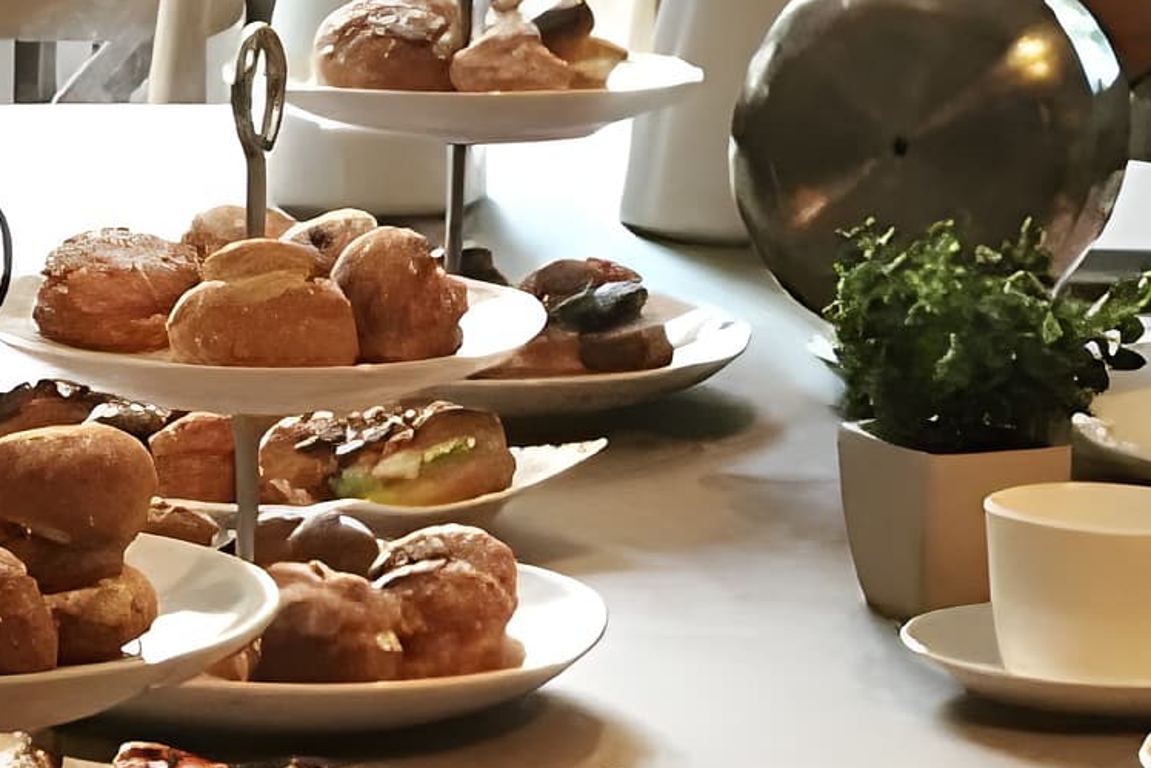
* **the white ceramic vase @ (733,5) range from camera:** 2.74 m
